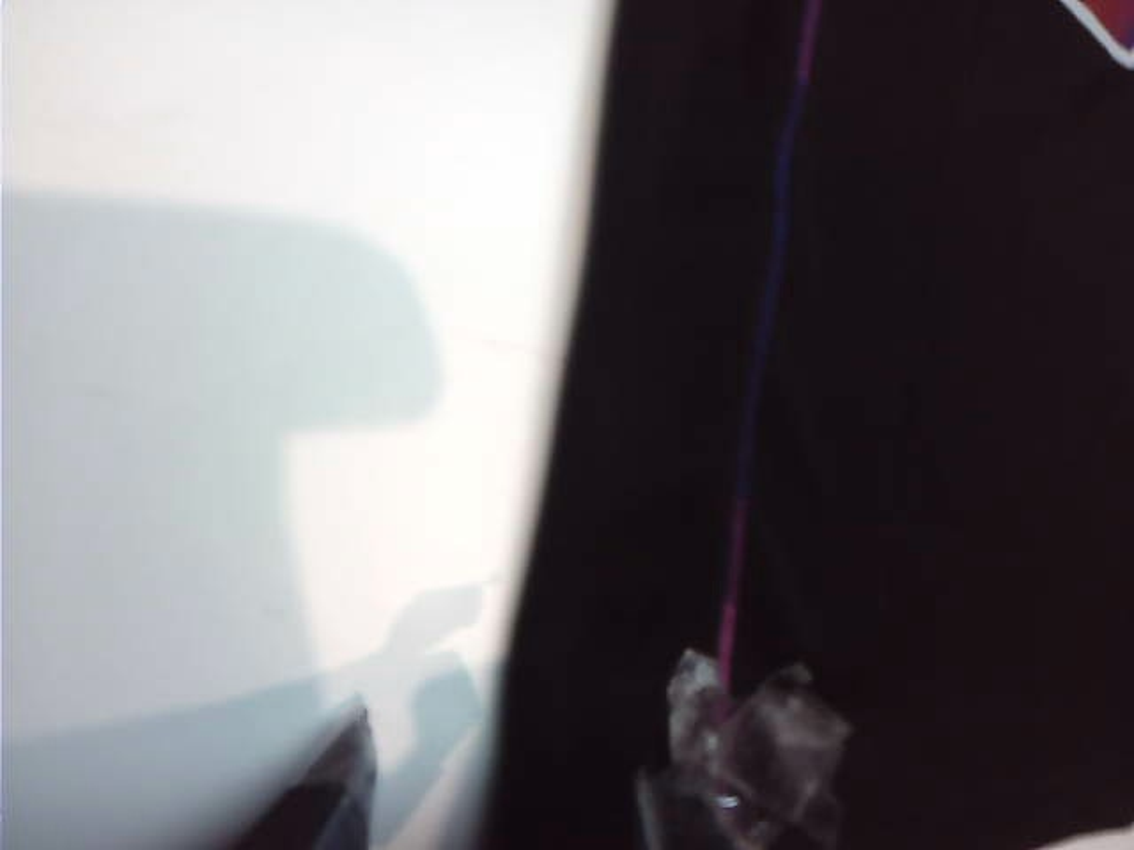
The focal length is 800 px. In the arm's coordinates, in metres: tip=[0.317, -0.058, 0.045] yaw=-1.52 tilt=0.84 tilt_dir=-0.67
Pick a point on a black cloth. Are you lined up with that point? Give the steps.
Black cloth: at (943, 562)
Going straight down, the gripper lands at: (421, 707)
Gap right in the image ~ 0.136 m
Gap up in the image ~ 0.016 m
Image right, in the arm's axes = (cos(yaw), sin(yaw)) = (cos(-1.52), sin(-1.52)) = (0.051, -0.999)
Image up, in the arm's axes = (-sin(yaw), cos(yaw)) = (0.999, 0.051)
Move = gap right * image right + gap up * image up = 0.136 * (0.051, -0.999) + 0.016 * (0.999, 0.051) = (0.023, -0.135) m
Goal = tip + move = (0.317, -0.058) + (0.023, -0.135) = (0.340, -0.193) m
Length of the move = sqrt(0.023**2 + (-0.135)**2) = 0.137 m
Lined up (within 0.02 m)? 0.137 >= 0.02, so no
